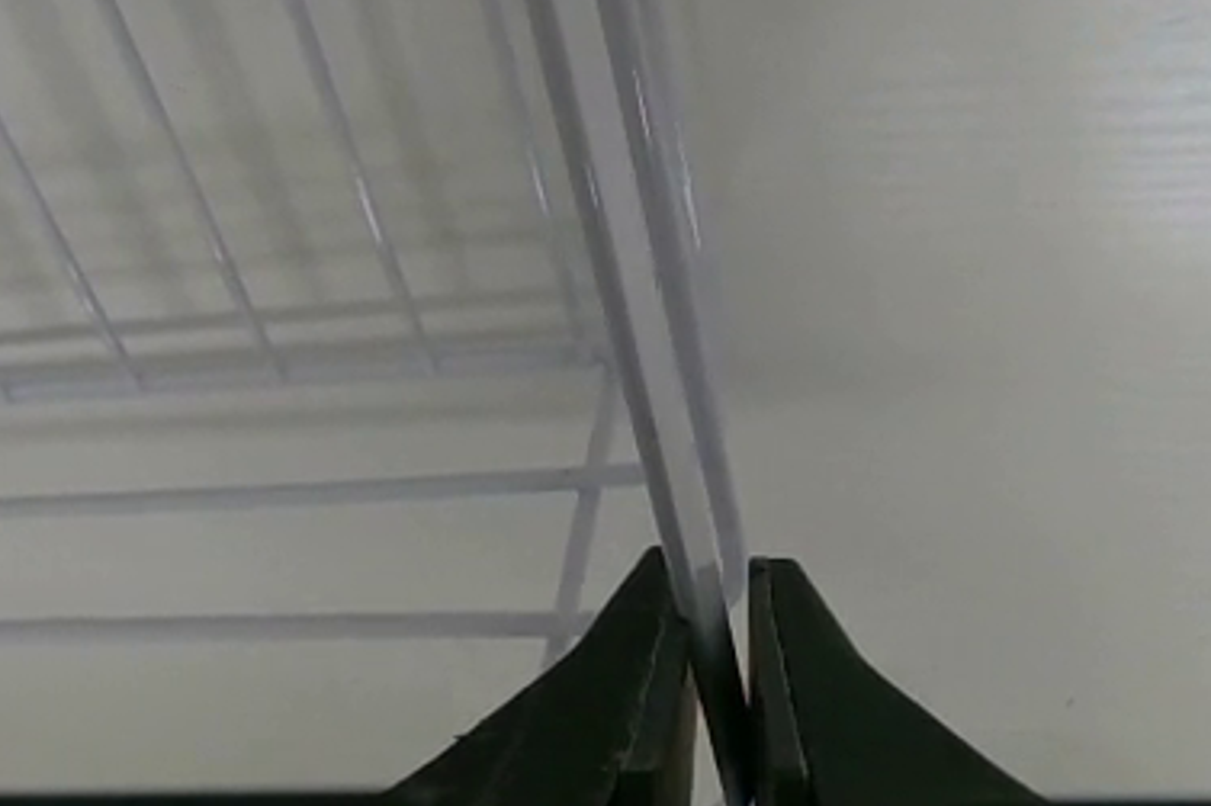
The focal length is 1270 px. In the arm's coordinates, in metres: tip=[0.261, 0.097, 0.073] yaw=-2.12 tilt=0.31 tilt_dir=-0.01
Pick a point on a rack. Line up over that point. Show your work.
Rack: at (69, 94)
Going straight down, the gripper lands at: (796, 238)
Gap right in the picture ~ -0.132 m
Gap up in the picture ~ 0.020 m
Picture right, in the arm's axes = (cos(yaw), sin(yaw)) = (cos(-2.12), sin(-2.12)) = (-0.522, -0.853)
Picture up, in the arm's axes = (-sin(yaw), cos(yaw)) = (0.853, -0.522)
Move = gap right * picture right + gap up * picture up = -0.132 * (-0.522, -0.853) + 0.020 * (0.853, -0.522) = (0.086, 0.102) m
Goal = tip + move = (0.261, 0.097) + (0.086, 0.102) = (0.347, 0.199) m
Distance to move = sqrt(0.086**2 + 0.102**2) = 0.133 m
Lined up before moving (within 0.02 m)? 0.133 >= 0.02, so no
